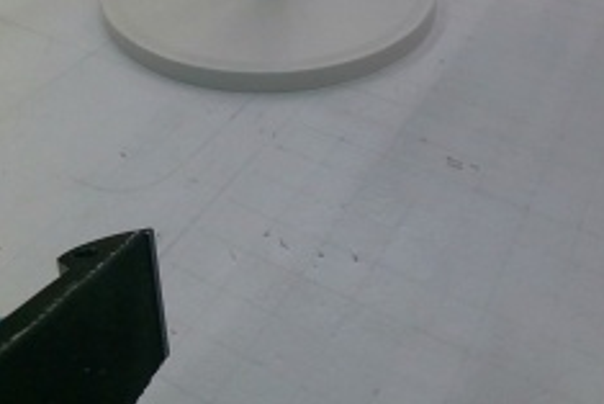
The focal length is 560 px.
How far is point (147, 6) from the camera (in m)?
0.327
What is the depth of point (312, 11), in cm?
33.4
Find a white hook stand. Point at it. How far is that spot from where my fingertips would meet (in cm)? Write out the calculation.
Where the fingertips would meet: pixel (423, 261), depth ~ 11.4 cm
White hook stand: pixel (289, 27), depth ~ 32.1 cm
Forward = object depth - fingertip depth = 32.1 - 11.4 = 20.7 cm
Right of the fingertips ~ -6.0 cm
Down from the fingertips ~ -12.1 cm
Distance = sqrt(forward**2 + right**2 + down**2) = sqrt(20.7**2 + (-6.0)**2 + (-12.1)**2) = 24.7 cm
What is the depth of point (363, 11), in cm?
33.7
